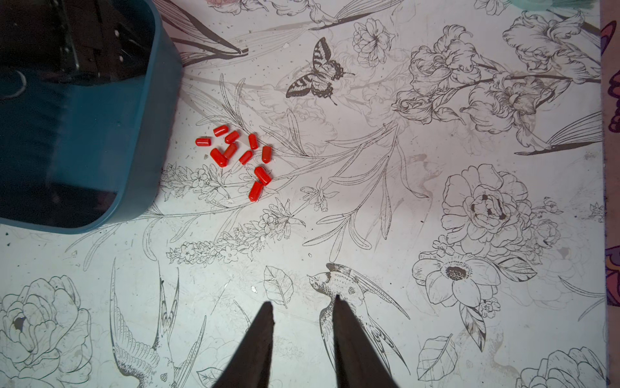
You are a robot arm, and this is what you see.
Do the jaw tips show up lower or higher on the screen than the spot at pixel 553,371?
higher
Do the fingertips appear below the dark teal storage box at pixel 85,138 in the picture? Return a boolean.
true
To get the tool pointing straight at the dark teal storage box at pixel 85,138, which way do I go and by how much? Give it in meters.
0.287 m to the left, then 0.018 m up
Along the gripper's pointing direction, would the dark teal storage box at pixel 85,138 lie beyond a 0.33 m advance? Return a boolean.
false
